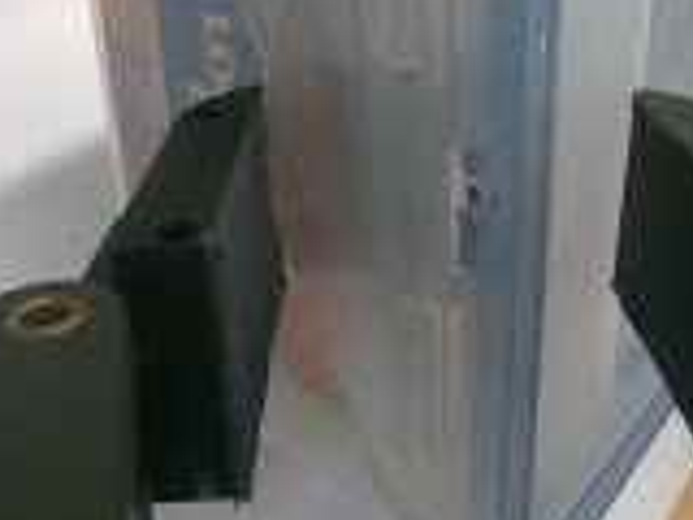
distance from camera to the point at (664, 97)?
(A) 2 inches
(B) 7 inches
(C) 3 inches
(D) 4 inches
D
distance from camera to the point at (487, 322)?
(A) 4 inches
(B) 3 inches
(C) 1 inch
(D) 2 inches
A
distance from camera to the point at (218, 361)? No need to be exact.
3 inches
